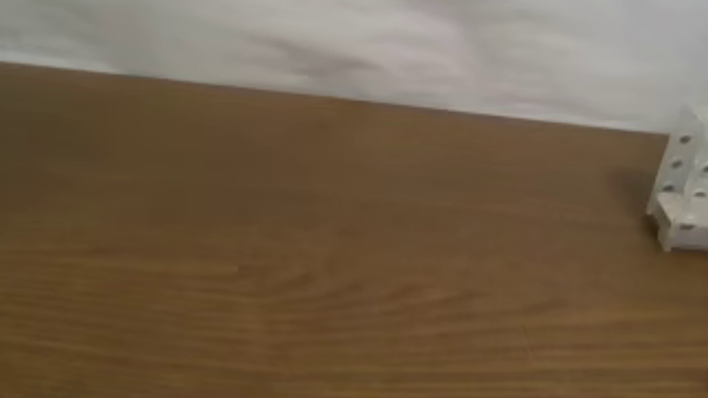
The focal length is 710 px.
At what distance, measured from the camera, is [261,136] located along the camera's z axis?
1.818 feet

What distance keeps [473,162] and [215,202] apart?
0.662 feet

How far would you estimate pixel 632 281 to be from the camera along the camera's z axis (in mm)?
431

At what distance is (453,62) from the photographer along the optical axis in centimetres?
60.8

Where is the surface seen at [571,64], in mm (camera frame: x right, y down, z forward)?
(186, -115, 600)

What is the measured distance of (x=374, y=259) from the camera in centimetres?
42.8

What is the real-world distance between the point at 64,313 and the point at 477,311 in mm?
220

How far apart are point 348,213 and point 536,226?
0.416ft

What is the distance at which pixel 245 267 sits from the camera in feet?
1.350

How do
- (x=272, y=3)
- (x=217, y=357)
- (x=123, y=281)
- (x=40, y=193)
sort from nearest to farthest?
1. (x=217, y=357)
2. (x=123, y=281)
3. (x=40, y=193)
4. (x=272, y=3)

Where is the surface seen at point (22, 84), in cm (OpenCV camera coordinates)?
(-28.1, -9.7, 60.1)

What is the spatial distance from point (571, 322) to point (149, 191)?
0.280 m

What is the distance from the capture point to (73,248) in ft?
1.360

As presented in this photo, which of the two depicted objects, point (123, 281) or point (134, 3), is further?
point (134, 3)

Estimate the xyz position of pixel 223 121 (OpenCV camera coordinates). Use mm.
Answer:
(-104, -63, 571)

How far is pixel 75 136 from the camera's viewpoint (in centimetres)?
52.9

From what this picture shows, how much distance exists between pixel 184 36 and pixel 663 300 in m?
0.433

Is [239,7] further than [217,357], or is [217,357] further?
[239,7]

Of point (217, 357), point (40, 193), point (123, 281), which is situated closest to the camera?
point (217, 357)

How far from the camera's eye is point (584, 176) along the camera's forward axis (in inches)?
21.40

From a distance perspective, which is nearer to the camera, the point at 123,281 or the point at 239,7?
the point at 123,281

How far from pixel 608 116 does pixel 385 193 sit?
24.8 centimetres

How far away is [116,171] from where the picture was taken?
1.617 ft
